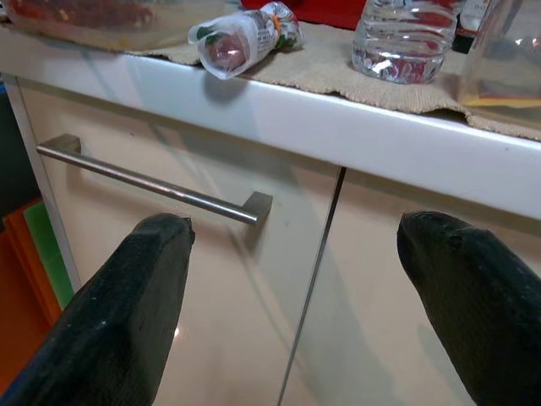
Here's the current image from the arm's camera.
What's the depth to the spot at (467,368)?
approximately 7.2 centimeters

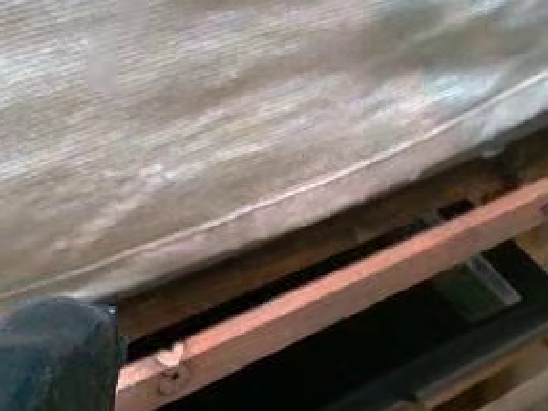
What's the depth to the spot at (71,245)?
approximately 21.7 centimeters

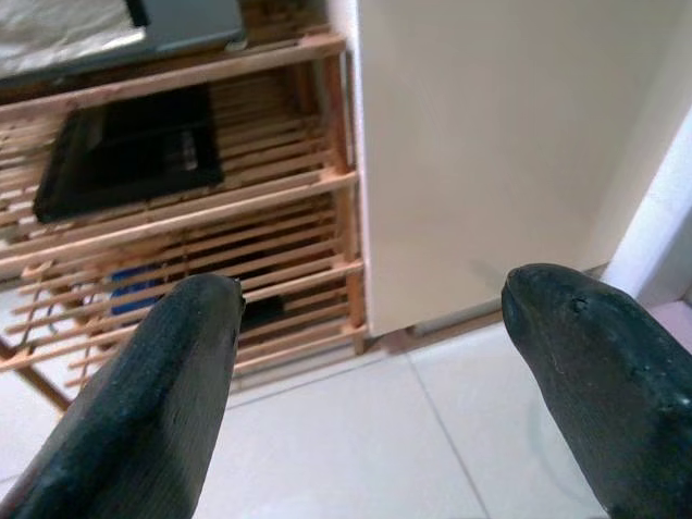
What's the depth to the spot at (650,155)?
approximately 77.2 centimeters

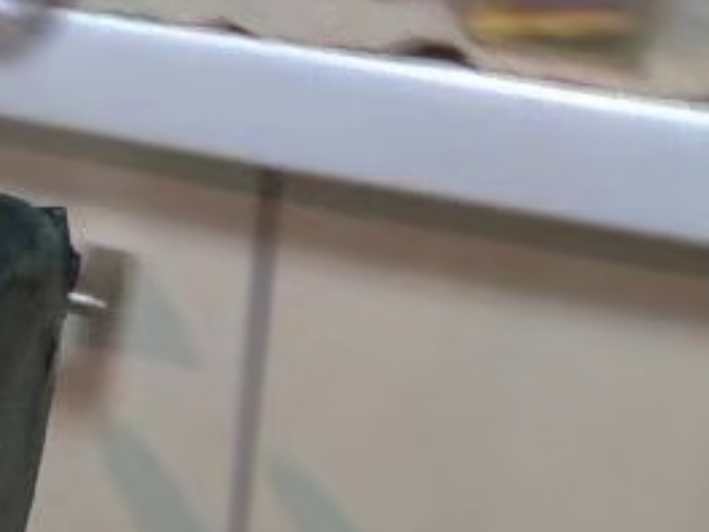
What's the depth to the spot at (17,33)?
approximately 28.1 centimeters

